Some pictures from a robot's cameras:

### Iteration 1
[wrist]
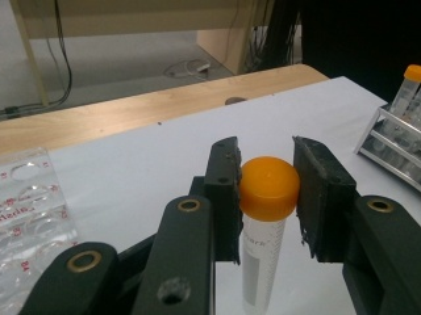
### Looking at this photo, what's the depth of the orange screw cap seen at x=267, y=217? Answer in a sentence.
The z-distance from the camera to the orange screw cap seen at x=267, y=217 is 8.7 cm.

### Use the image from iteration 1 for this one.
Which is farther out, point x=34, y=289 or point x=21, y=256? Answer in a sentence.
Of point x=34, y=289 and point x=21, y=256, the one farther from the camera is point x=21, y=256.


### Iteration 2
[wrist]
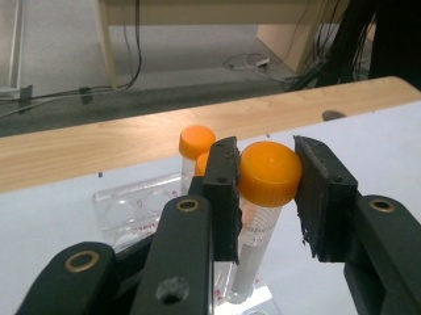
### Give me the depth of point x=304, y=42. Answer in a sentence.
Point x=304, y=42 has a depth from the camera of 170.8 cm.

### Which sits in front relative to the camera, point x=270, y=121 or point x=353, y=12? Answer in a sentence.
Between point x=270, y=121 and point x=353, y=12, the one that comes first in depth is point x=270, y=121.


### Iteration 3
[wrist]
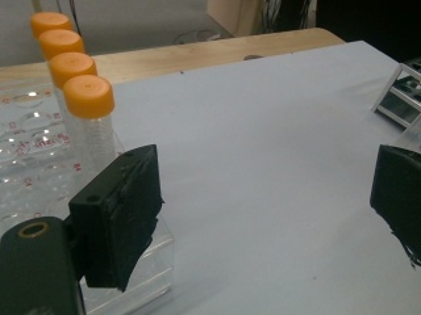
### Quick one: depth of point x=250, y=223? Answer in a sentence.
The z-distance from the camera to point x=250, y=223 is 23.5 cm.

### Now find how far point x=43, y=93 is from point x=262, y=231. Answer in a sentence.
The segment joining point x=262, y=231 and point x=43, y=93 has a length of 19.1 cm.

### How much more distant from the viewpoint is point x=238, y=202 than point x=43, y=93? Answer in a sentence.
How much farther point x=238, y=202 is than point x=43, y=93 from the camera: 4.2 cm.

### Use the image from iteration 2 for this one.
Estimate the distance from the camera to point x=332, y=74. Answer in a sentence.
The depth of point x=332, y=74 is 144.4 cm.

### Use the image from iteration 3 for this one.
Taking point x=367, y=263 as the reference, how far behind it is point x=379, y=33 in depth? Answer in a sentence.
The front-to-back separation from point x=367, y=263 back to point x=379, y=33 is 85.5 cm.

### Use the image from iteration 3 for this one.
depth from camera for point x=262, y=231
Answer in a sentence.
From the look of it, point x=262, y=231 is 23.1 cm from the camera.

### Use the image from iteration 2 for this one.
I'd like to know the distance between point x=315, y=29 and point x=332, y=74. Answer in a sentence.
The estimated distance from point x=332, y=74 to point x=315, y=29 is 38.1 cm.

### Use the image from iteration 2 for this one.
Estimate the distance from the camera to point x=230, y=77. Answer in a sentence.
The distance between the lens and point x=230, y=77 is 176.0 cm.

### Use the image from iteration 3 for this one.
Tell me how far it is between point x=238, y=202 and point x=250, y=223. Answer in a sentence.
The vector from point x=238, y=202 to point x=250, y=223 has a length of 2.2 cm.

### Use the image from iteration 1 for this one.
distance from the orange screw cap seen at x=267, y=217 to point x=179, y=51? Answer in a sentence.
A string stretched from the orange screw cap seen at x=267, y=217 to point x=179, y=51 would measure 224.1 cm.

